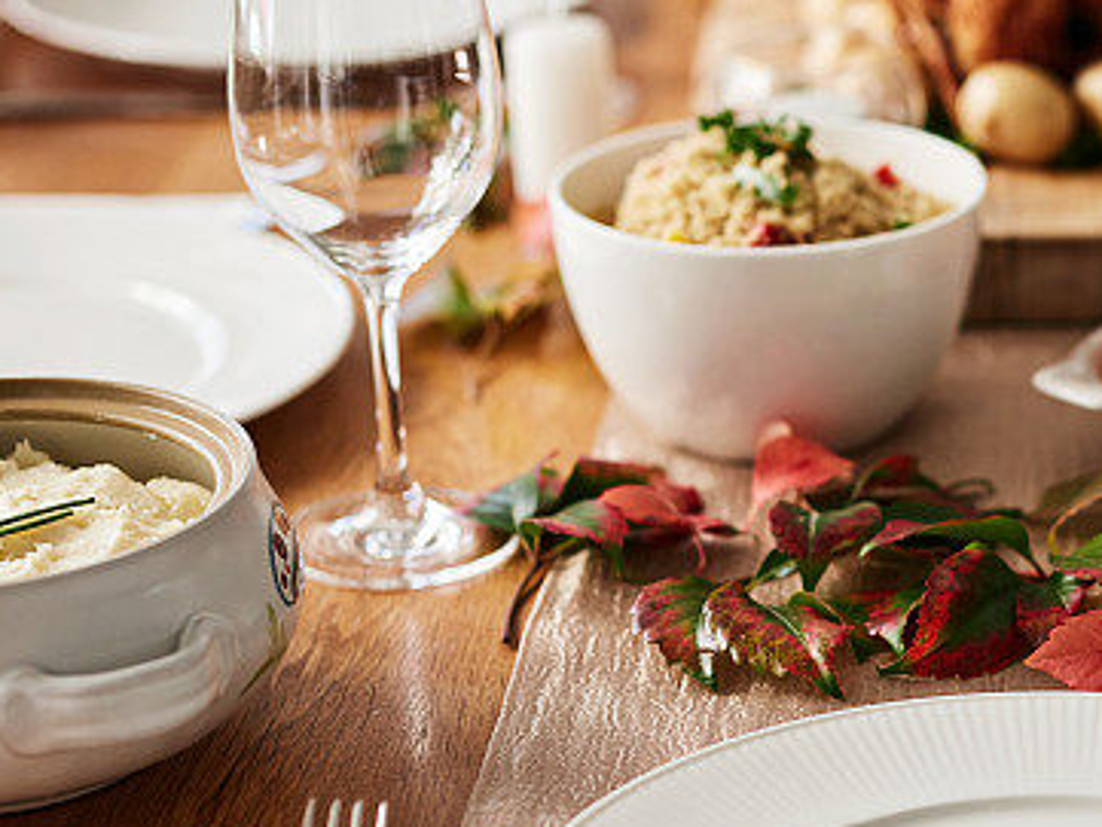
<question>Find the distance between the white ceramic bowl seen at [770, 300] and point [578, 556].</question>
<answer>11 centimetres.</answer>
<question>What's the 3D distance point [215, 636] to point [676, 199]?</question>
<answer>30 centimetres.</answer>
<question>Camera-wise, point [1036, 32] or point [676, 199], which is closer?</question>
<answer>Point [676, 199].</answer>
<question>How far away from the viewer does point [578, 556] sit?</question>
<answer>119 centimetres.</answer>
<question>Report the depth value at the white ceramic bowl seen at [770, 300].</question>
<answer>123 centimetres.</answer>
<question>What's the distance from my viewpoint to point [215, 636]?</question>
<answer>102 centimetres.</answer>
